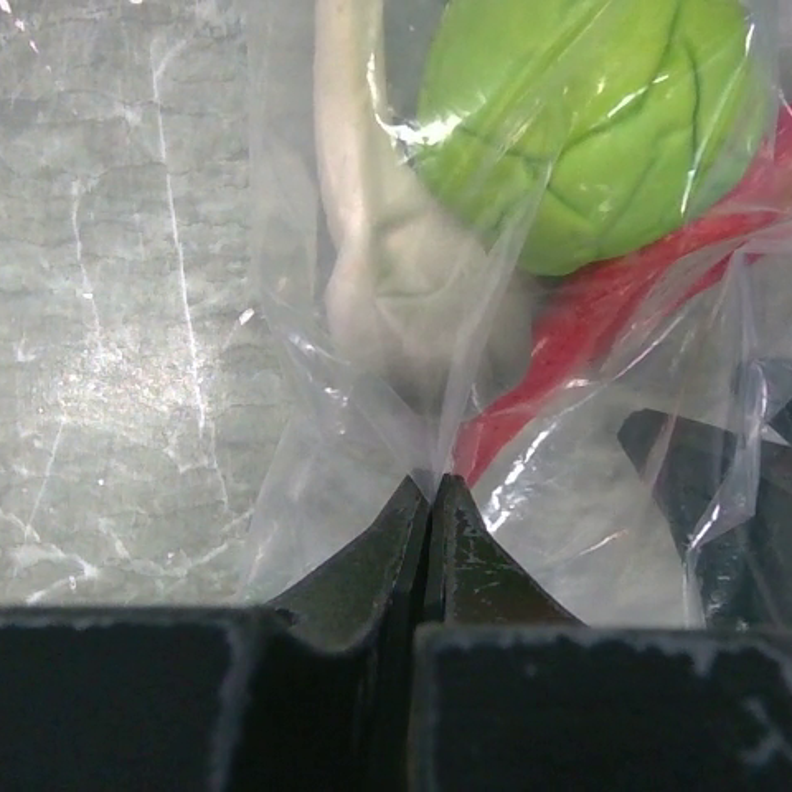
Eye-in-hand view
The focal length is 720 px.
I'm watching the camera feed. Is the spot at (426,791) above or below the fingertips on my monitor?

below

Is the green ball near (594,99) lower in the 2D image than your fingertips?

no

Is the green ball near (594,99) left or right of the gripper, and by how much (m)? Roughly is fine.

right 0.03 m

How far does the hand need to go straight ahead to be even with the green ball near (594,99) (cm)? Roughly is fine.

5 cm

